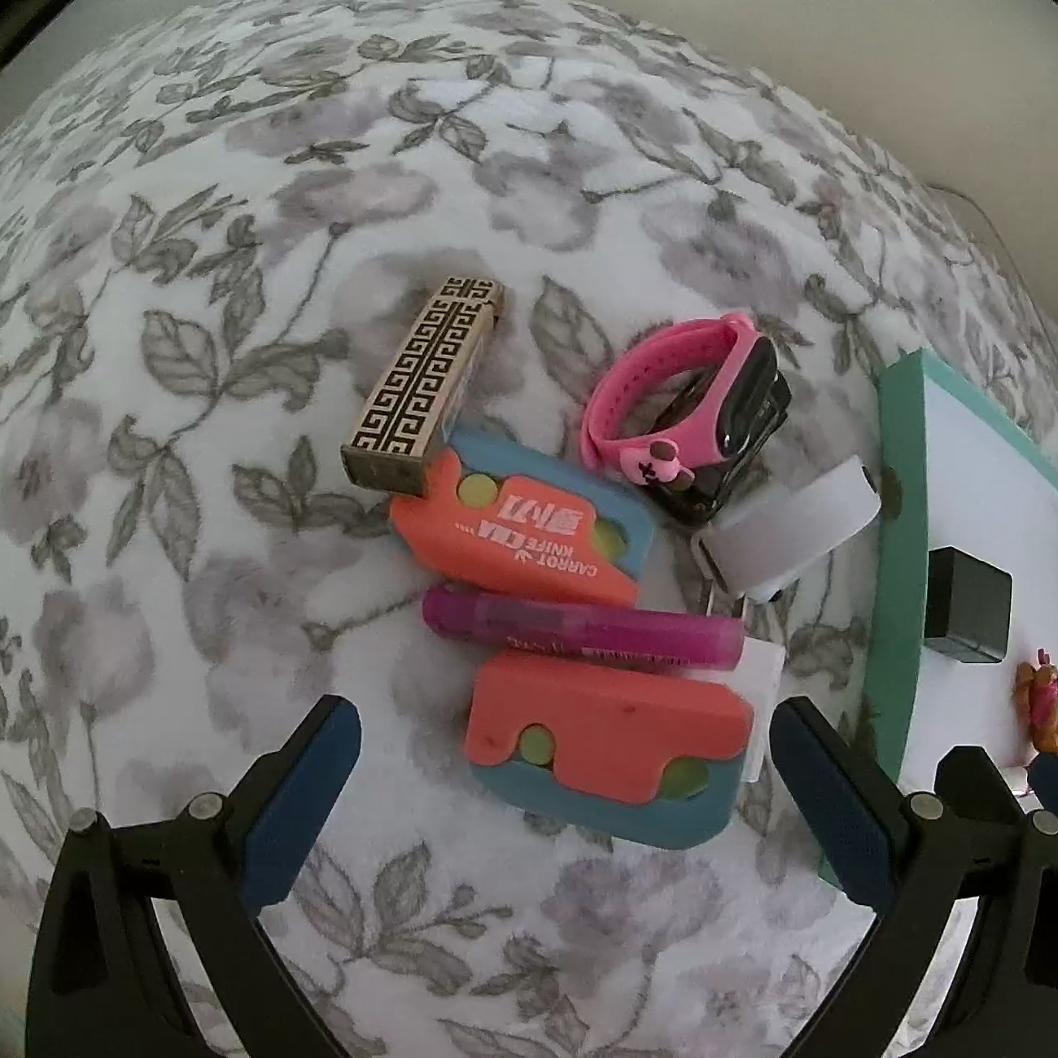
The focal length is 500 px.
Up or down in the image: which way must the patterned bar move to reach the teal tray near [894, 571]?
Down
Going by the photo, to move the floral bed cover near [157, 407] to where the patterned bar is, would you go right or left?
Right
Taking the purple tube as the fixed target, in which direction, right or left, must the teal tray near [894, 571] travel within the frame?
Left
